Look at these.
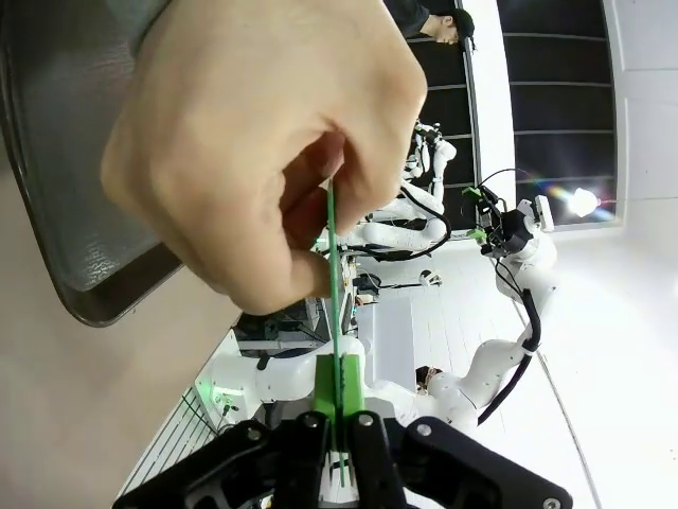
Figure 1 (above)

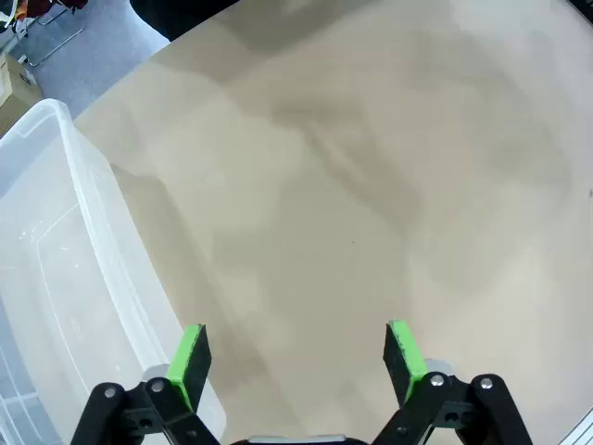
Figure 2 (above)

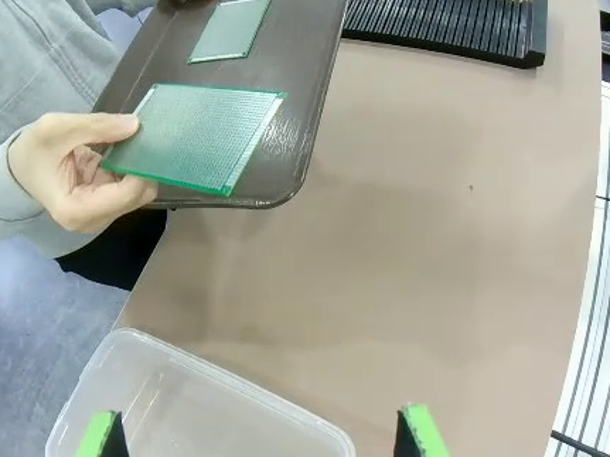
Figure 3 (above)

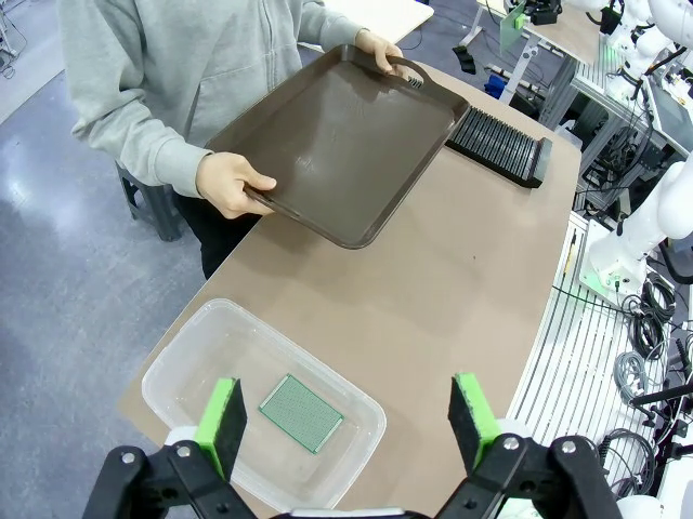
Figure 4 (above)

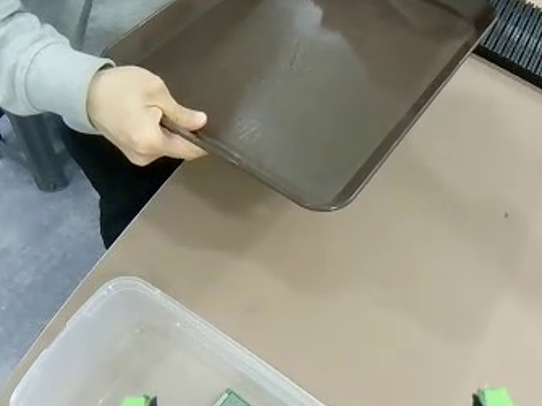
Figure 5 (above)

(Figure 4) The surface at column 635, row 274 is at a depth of 34.5 inches.
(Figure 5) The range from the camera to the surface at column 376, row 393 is 24.9 inches.
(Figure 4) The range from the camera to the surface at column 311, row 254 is 29.0 inches.
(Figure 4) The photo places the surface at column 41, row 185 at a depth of 66.9 inches.
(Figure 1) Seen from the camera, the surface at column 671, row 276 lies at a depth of 155.3 inches.
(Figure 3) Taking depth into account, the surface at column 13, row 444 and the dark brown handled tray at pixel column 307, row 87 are 65.6 inches apart.
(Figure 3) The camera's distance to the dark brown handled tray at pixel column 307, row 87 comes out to 19.9 inches.
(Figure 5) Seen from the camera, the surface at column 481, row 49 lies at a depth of 34.9 inches.
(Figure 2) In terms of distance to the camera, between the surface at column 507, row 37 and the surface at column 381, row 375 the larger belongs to the surface at column 507, row 37.
